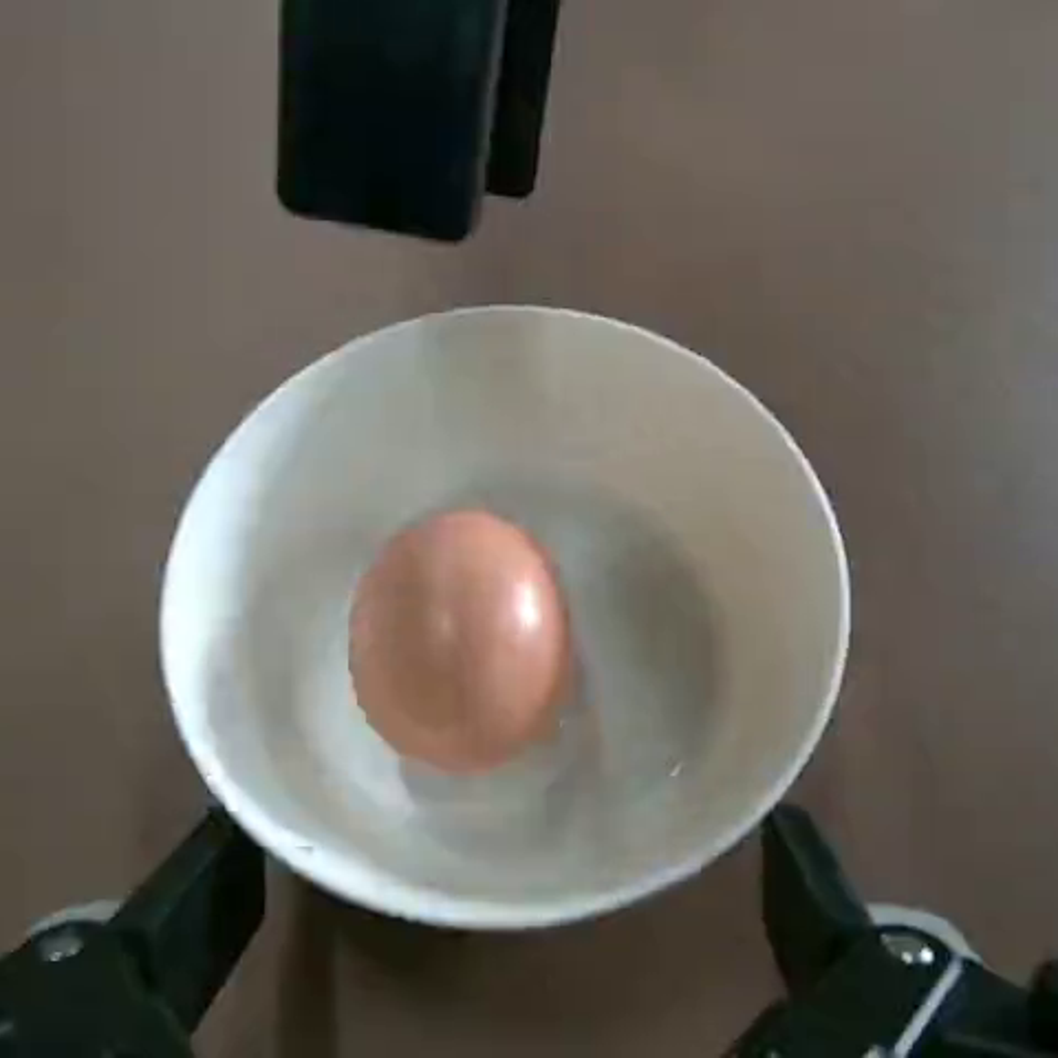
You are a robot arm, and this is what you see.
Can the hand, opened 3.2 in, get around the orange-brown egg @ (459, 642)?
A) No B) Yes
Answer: B
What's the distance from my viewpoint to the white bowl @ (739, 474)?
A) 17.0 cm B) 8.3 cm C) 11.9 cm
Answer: A
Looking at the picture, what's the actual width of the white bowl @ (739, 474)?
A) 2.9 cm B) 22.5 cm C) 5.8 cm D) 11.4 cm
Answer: D
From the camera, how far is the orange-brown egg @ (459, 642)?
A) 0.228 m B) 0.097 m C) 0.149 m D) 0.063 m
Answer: C
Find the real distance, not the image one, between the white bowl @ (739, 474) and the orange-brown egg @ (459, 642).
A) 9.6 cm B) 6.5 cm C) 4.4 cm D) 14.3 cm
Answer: B
